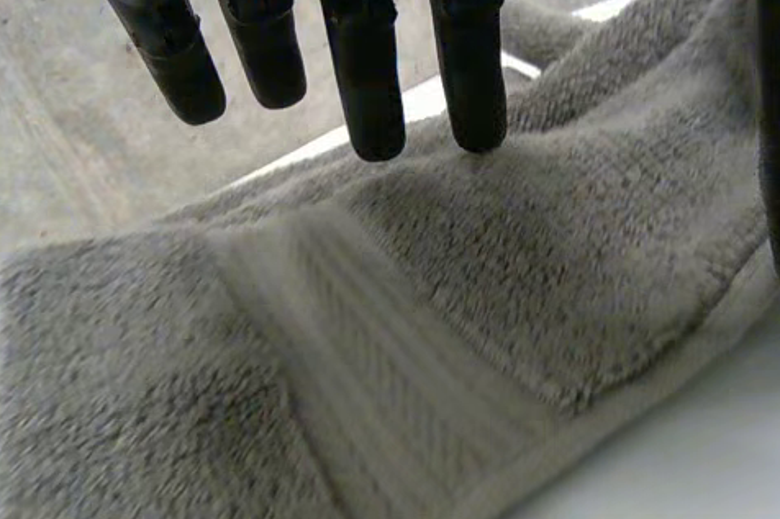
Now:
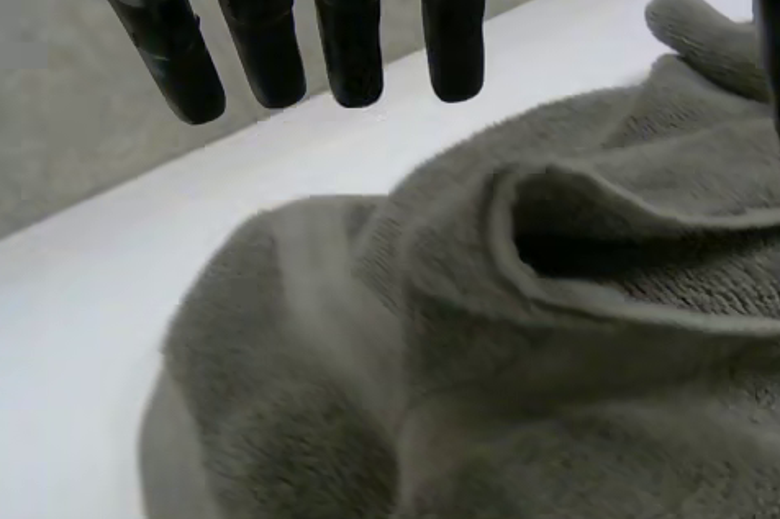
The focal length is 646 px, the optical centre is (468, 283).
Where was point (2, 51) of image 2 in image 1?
out of view
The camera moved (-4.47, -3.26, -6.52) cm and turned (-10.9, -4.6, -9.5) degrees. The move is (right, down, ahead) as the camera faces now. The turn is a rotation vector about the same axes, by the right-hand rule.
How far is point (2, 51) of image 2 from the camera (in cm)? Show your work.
In image 1: out of view, so can't triangulate
Depth ≈ 53.0 cm
